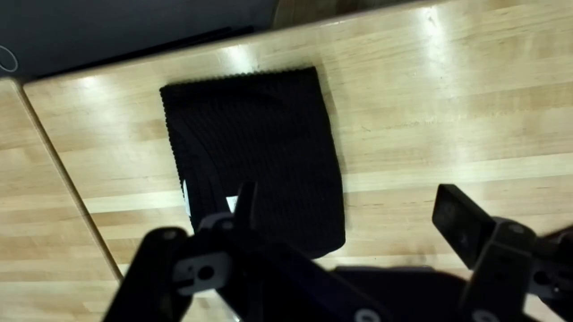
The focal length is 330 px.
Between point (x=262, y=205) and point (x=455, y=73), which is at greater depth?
point (x=262, y=205)
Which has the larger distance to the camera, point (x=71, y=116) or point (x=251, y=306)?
point (x=71, y=116)
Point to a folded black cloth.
(x=269, y=148)
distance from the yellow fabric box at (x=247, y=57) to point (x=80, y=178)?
no yellow fabric box in view
